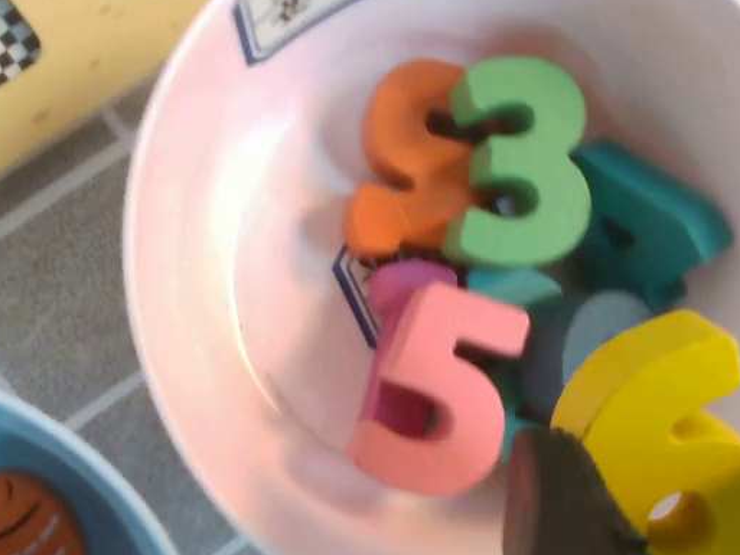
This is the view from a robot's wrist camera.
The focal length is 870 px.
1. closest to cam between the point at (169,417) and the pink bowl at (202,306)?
The point at (169,417).
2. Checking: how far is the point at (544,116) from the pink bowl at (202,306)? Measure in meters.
0.070m.
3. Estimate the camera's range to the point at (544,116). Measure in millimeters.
159mm.
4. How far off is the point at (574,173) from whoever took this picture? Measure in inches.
6.3in.
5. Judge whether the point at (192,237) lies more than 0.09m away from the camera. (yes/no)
Yes.
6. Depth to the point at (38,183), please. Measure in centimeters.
16.7cm.
